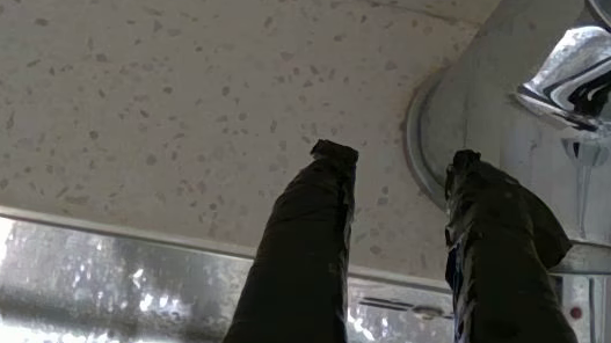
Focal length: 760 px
[request] I'd like to know the distance between the spot at pixel 383,254 and the spot at pixel 118,139. Give it in mm.
[reply] 86
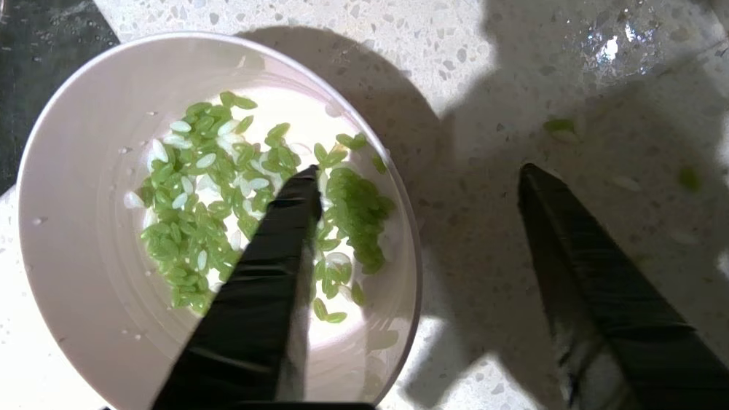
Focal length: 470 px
[request] I'd like to know the distance between the spot at pixel 54,60 and the spot at pixel 266,301. Give it in mm.
[reply] 158
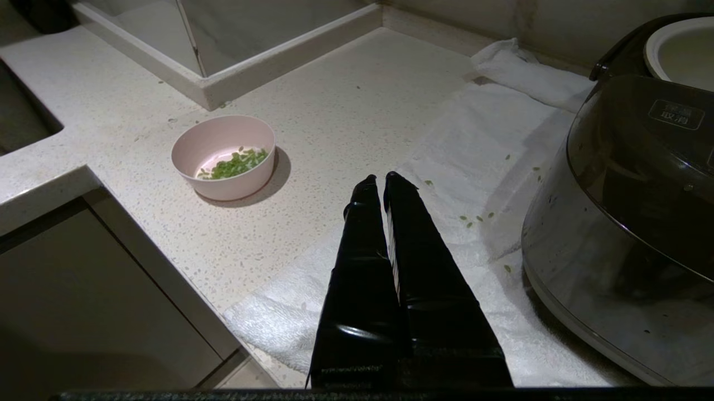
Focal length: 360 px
[request] I'd like to know the distance between the spot at pixel 640,21 and the spot at pixel 54,182. Give it in mm.
[reply] 794
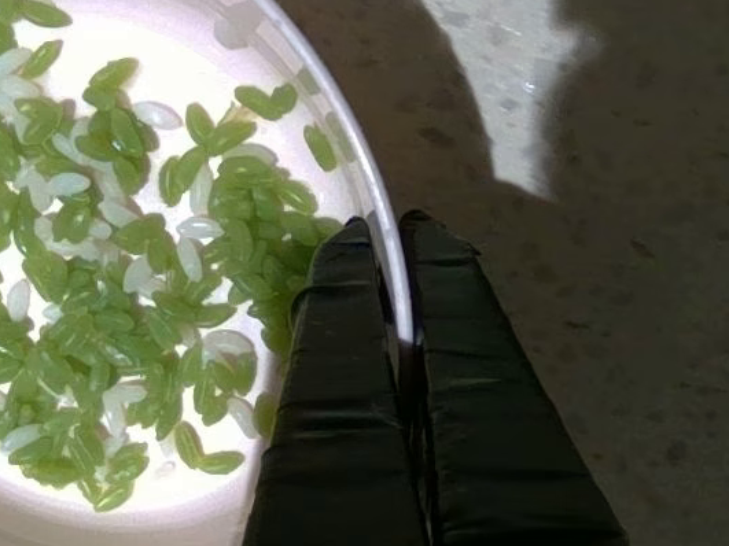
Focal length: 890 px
[request] I'd like to know the distance between the spot at pixel 680,517 and the spot at pixel 129,148. Give it in mm.
[reply] 117
